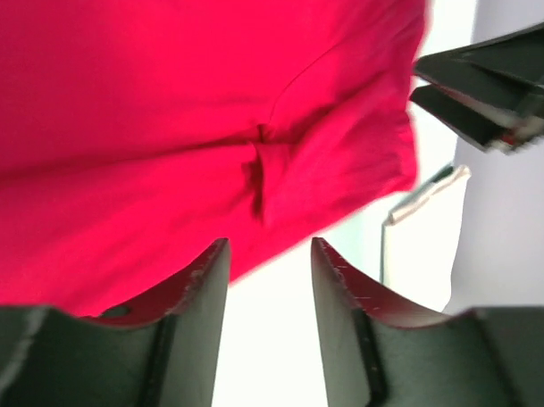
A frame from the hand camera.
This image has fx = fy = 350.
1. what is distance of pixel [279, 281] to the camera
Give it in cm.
Roughly 30.2 cm.
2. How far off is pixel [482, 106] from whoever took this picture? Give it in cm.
Roughly 24.8 cm.
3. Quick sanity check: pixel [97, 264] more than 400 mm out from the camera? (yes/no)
No.
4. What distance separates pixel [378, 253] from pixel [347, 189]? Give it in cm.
Roughly 14.4 cm.
